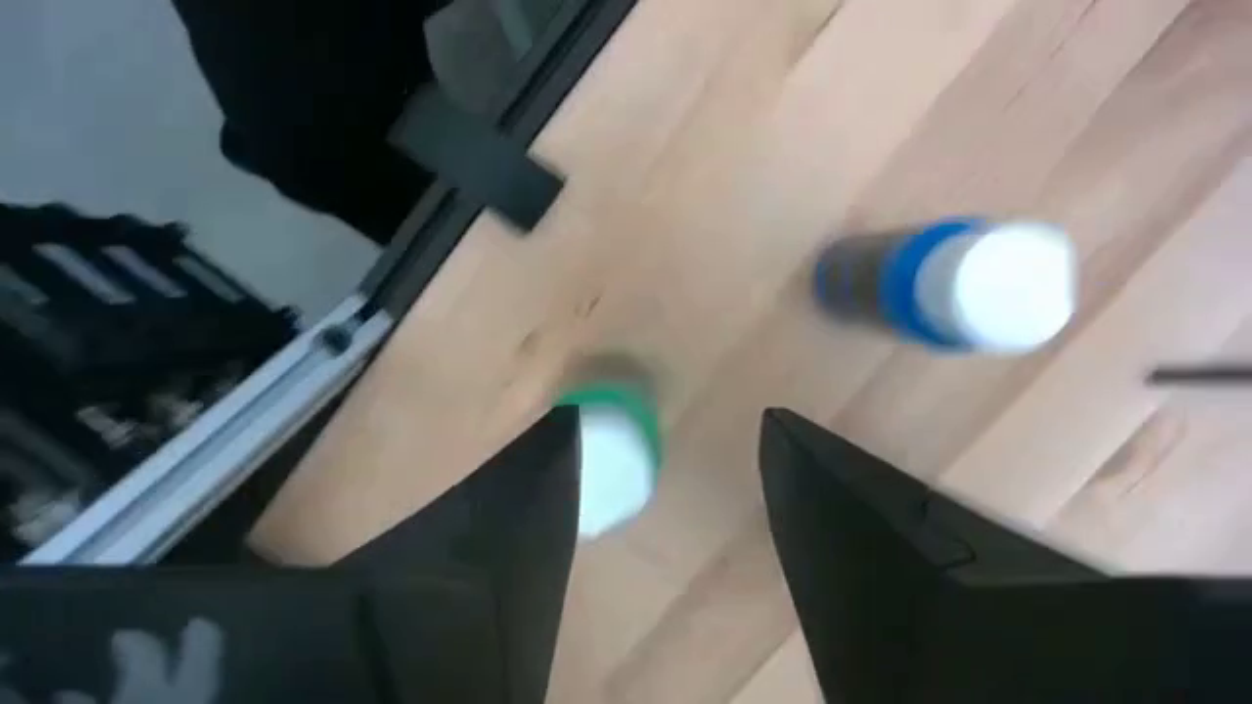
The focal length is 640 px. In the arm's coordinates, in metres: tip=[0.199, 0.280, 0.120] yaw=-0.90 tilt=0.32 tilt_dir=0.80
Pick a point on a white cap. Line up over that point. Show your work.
White cap: at (611, 460)
Going straight down, the gripper lands at: (664, 390)
Offset right in the image ≈ -0.015 m
Offset up in the image ≈ -0.007 m
Image right, in the arm's axes = (cos(yaw), sin(yaw)) = (cos(-0.90), sin(-0.90)) = (0.622, -0.783)
Image up, in the arm's axes = (-sin(yaw), cos(yaw)) = (0.783, 0.622)
Move = offset right × image right + offset up × image up = -0.015 × (0.622, -0.783) + (-0.007) × (0.783, 0.622) = (-0.015, 0.007) m
Goal = tip + move = (0.199, 0.280) + (-0.015, 0.007) = (0.184, 0.287) m
Distance to move = √((-0.015)² + 0.007²) = 0.017 m
Already lined up (within 0.02 m)? 0.017 < 0.02, so yes
